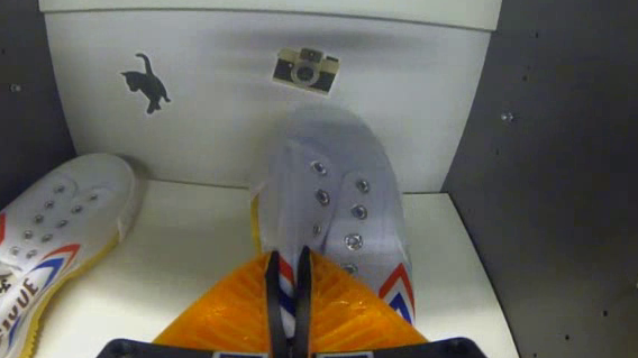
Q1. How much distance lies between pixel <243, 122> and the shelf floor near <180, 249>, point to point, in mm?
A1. 115mm

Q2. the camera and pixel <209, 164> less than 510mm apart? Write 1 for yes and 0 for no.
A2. 1

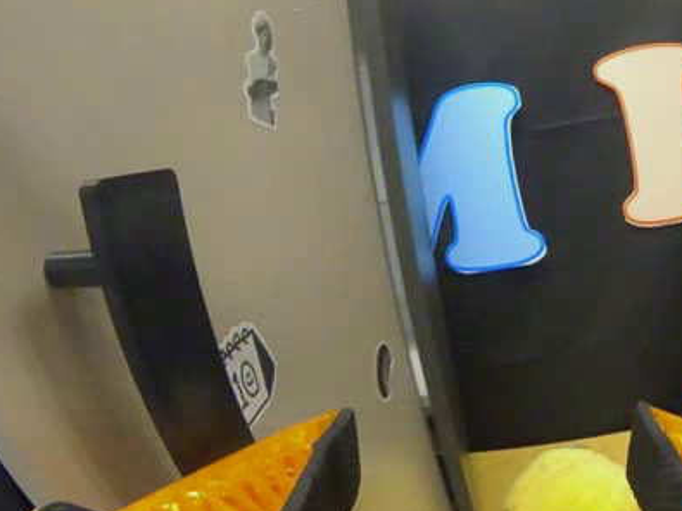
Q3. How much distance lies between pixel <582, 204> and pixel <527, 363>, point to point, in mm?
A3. 283mm

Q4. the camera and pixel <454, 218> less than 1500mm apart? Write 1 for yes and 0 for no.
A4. 1

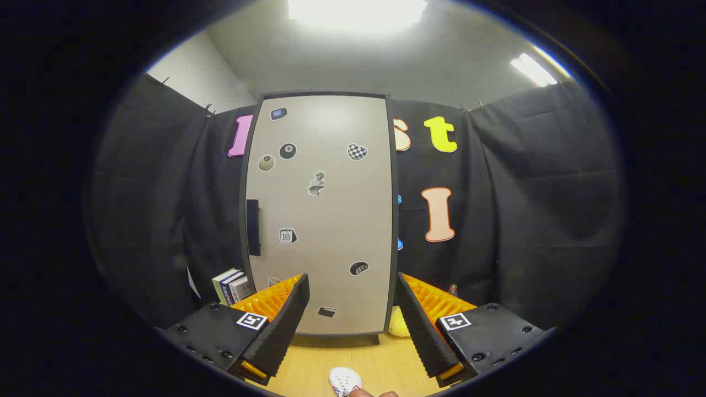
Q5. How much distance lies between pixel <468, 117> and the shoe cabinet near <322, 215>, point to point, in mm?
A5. 1058mm

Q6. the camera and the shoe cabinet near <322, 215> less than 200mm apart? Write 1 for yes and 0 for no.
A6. 0

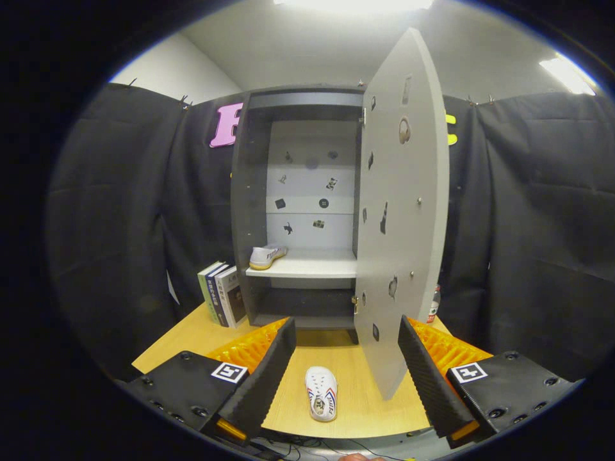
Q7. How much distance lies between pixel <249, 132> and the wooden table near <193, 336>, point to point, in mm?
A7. 809mm

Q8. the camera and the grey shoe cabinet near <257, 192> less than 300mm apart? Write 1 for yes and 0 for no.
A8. 0

